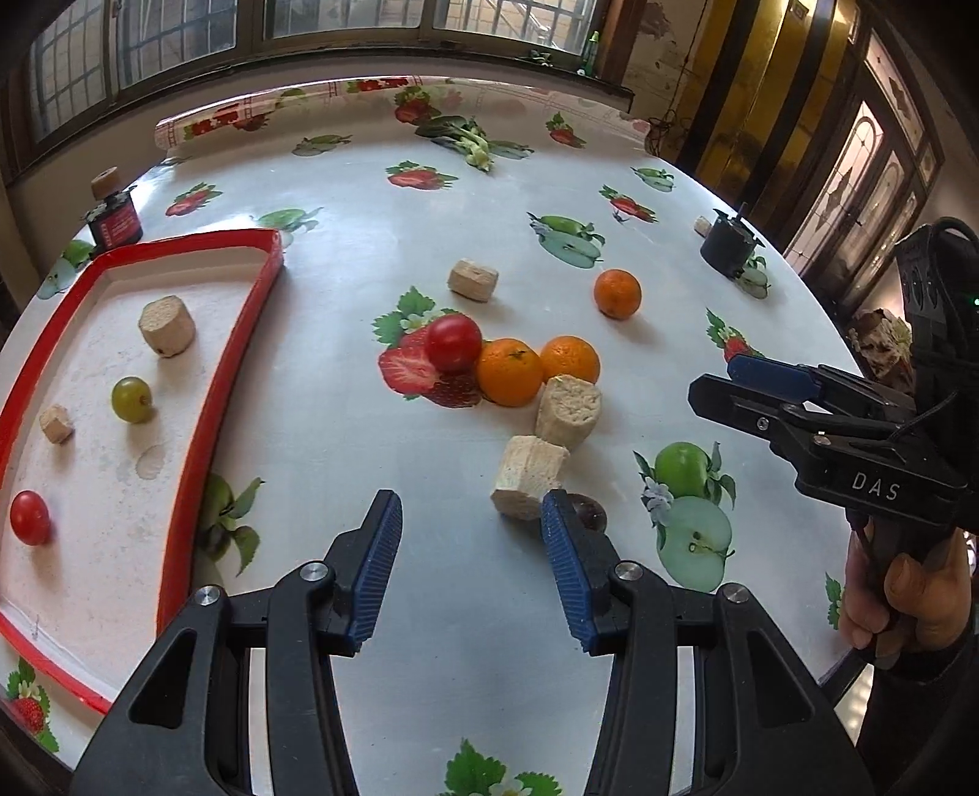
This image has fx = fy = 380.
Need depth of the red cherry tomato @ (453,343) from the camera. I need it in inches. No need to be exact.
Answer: 7 inches from the camera.
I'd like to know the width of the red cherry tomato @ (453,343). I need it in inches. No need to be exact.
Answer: Probably around 1 inch.
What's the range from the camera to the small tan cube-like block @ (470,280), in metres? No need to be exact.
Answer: The depth is 0.23 metres.
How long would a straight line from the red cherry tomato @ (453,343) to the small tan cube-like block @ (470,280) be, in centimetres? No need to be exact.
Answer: That's roughly 6 centimetres.
